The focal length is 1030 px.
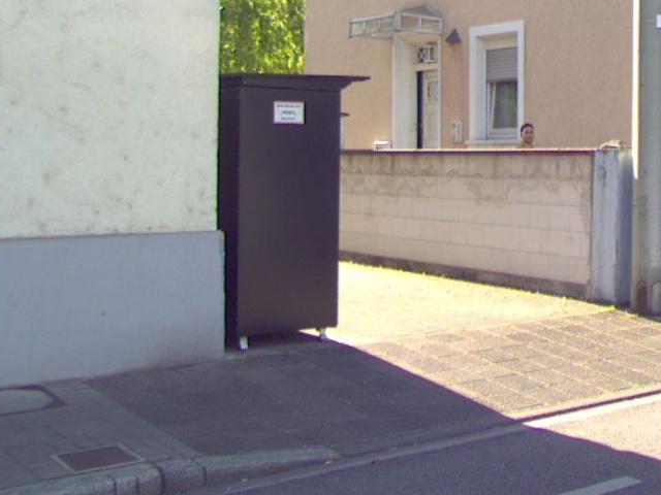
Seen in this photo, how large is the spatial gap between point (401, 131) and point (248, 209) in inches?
443

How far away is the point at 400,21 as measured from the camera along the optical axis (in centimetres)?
1669

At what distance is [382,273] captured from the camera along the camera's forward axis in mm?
11771

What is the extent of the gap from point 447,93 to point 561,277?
746 centimetres

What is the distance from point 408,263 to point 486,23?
17.7 ft

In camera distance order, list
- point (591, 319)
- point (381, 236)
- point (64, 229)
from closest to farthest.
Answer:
point (64, 229), point (591, 319), point (381, 236)

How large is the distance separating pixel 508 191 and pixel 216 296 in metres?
4.55

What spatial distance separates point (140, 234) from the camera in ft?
23.2

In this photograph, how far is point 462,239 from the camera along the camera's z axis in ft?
38.3

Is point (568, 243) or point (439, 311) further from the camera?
point (568, 243)

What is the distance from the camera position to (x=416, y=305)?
9.51m

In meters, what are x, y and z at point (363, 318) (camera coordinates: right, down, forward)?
(0.30, 0.58, 8.83)

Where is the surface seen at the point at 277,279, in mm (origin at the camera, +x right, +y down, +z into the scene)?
(-373, 226, 7692)

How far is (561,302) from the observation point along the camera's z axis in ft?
31.3

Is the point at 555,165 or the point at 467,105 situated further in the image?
the point at 467,105

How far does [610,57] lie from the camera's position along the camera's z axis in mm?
14015

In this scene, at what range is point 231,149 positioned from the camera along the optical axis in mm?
7711

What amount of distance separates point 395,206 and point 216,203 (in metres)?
5.20

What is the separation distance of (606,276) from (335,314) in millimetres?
2725

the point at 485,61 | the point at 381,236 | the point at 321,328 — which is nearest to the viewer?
the point at 321,328

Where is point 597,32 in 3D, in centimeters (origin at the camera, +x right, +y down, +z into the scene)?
(382, -295, 1418)

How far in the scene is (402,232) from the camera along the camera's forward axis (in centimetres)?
1265
